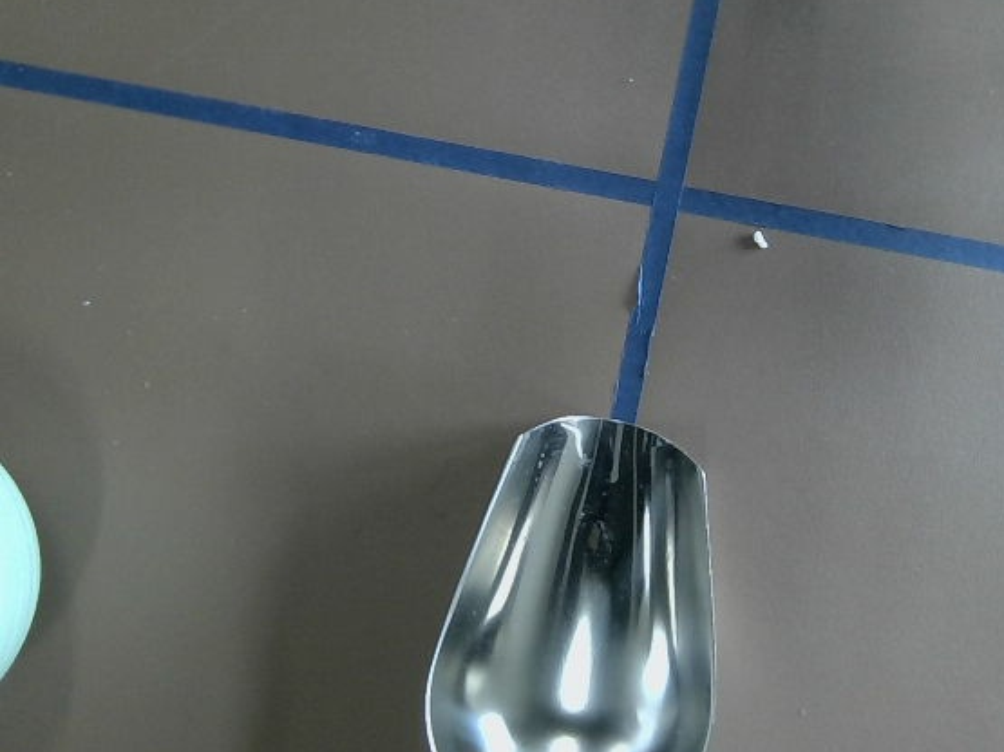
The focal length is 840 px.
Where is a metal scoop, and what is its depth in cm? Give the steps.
Pixel: (568, 689)
Opposite edges: (442, 635), (713, 635)
Size in pixels = 713 - 442 = 271 px
Real size ≈ 9.9 cm
Depth = focal length * real size / size in pixels = 840 * 9.9 / 271 = 30.7 cm
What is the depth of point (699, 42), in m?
0.324
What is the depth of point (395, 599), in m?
0.324
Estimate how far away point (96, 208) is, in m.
0.328
